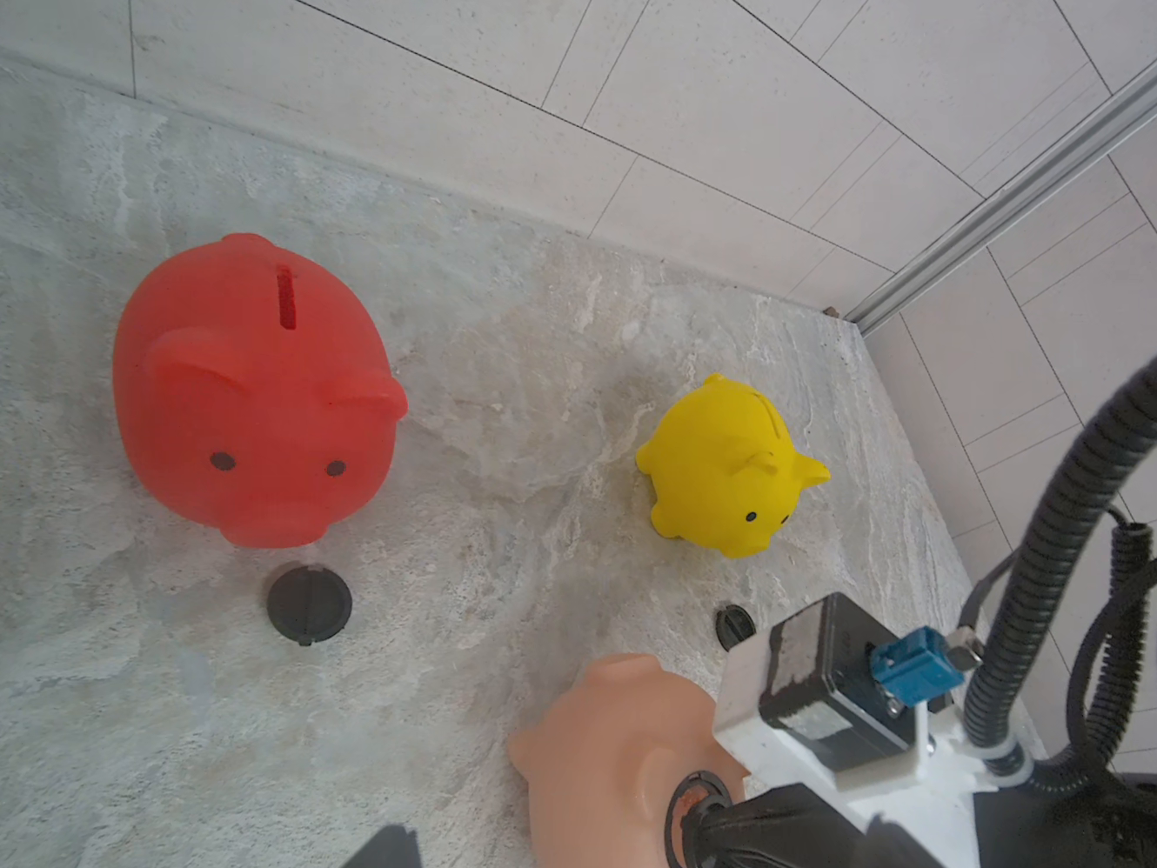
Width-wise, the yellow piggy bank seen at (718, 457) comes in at 10.7 cm.
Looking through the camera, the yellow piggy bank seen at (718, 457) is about 38.1 cm away.
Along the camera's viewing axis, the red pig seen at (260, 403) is 21.3 cm out.
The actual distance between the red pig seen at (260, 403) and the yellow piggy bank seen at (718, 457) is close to 25.2 cm.
